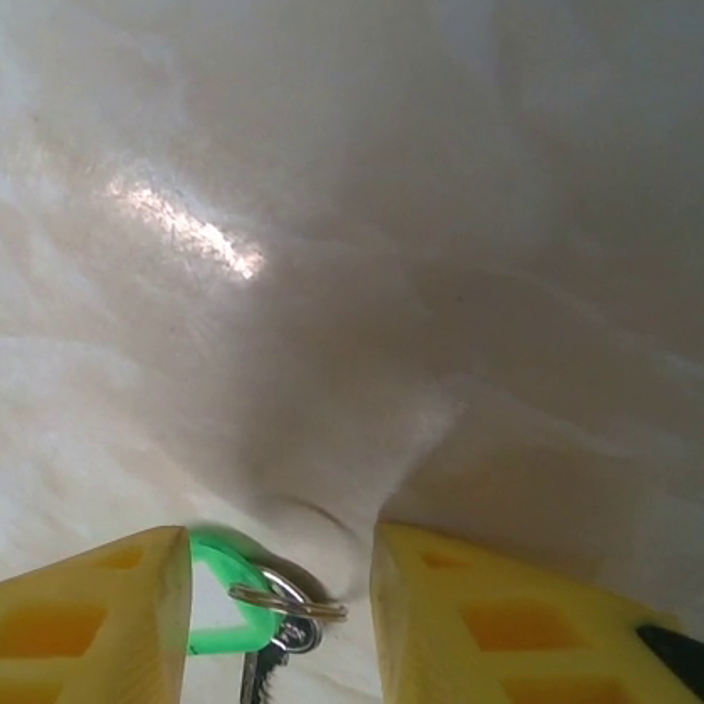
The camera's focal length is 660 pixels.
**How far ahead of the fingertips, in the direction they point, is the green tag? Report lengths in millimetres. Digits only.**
9

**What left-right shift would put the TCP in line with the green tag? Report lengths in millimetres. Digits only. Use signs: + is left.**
9

